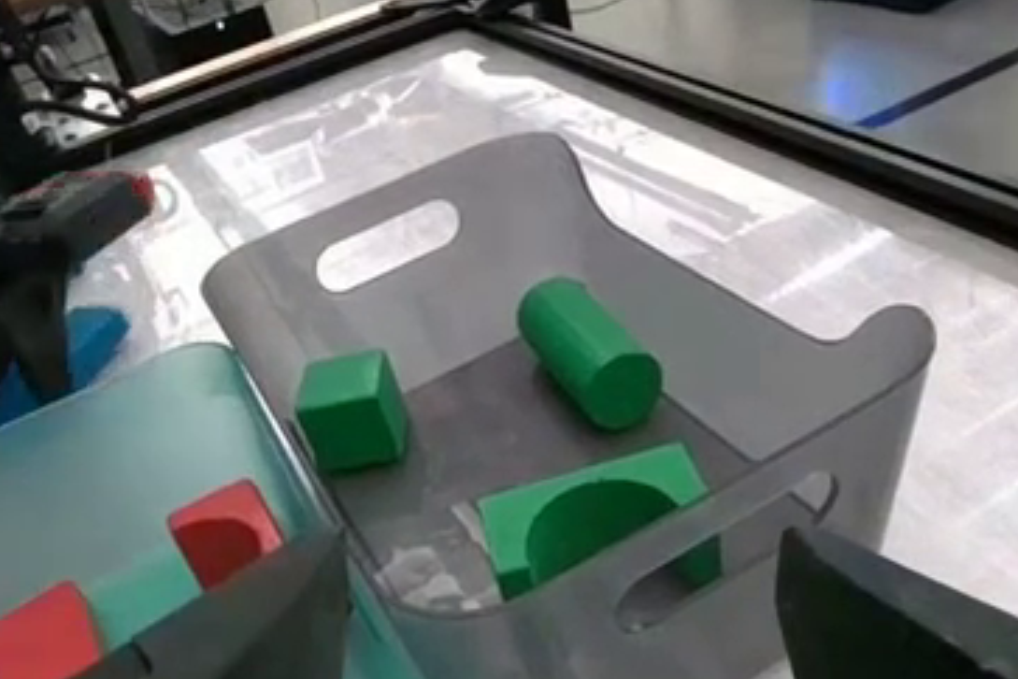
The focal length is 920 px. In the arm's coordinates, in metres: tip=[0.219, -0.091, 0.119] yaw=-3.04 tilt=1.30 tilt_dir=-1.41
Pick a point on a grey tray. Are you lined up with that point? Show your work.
Grey tray: pixel (831, 506)
Where the gripper would land if it went straight down: below the picture
Gap right in the picture ≈ 0.054 m
Gap up in the picture ≈ 0.078 m
Picture right, in the arm's axes = (cos(yaw), sin(yaw)) = (cos(-3.04), sin(-3.04)) = (-0.995, -0.101)
Picture up, in the arm's axes = (-sin(yaw), cos(yaw)) = (0.101, -0.995)
Move = gap right · picture right + gap up · picture up = 0.054 · (-0.995, -0.101) + 0.078 · (0.101, -0.995) = (-0.046, -0.083) m
Target = tip + move = (0.219, -0.091) + (-0.046, -0.083) = (0.173, -0.174) m
Distance to move = √((-0.046)² + (-0.083)²) = 0.095 m
Lined up (within 0.02 m)? 0.095 ≥ 0.02, so no
